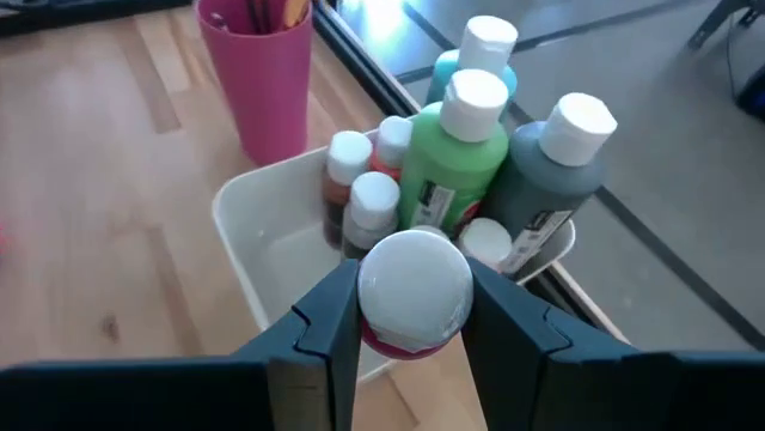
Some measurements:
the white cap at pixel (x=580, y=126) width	2.7 cm
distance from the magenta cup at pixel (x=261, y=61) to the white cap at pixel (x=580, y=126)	19.9 cm
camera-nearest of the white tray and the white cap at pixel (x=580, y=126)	the white cap
